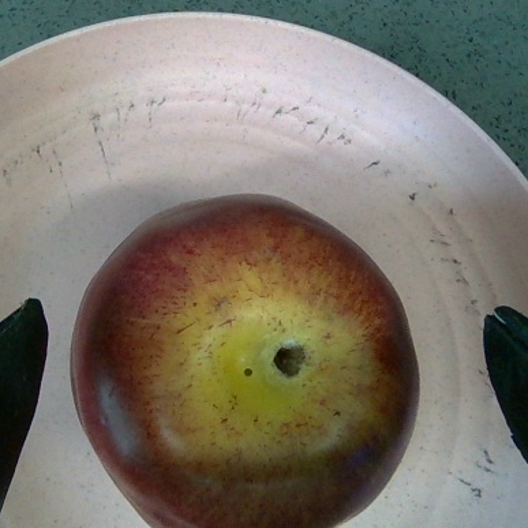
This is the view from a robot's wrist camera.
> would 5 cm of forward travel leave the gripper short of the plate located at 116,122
yes
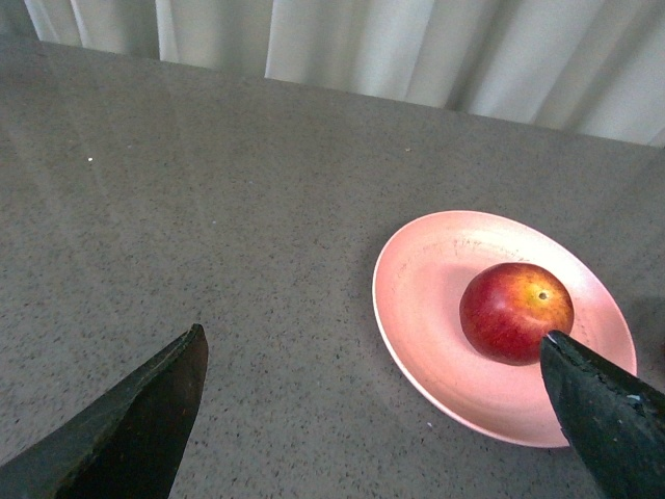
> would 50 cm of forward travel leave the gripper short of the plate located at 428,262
no
